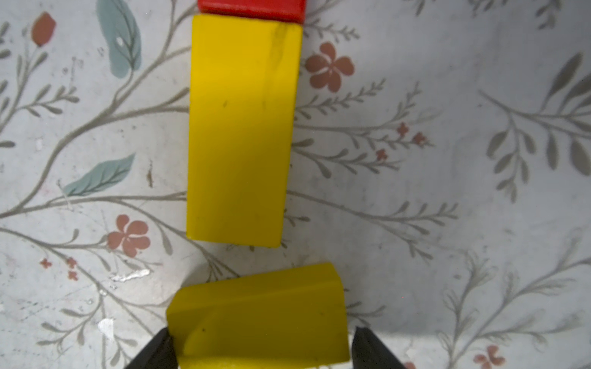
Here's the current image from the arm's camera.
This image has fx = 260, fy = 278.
Along the viewing direction, how far away is point x=374, y=169 in inches?
Answer:
About 3.7 in from the camera.
Distance of point x=381, y=131 from the lens in inches?
Answer:
That's 3.7 in.
how far away is point x=247, y=226 from the camera in this shot
Use inches.
Answer:
That's 3.1 in.
what depth is point x=24, y=103 at
Use inches.
Answer:
It's about 3.1 in away.
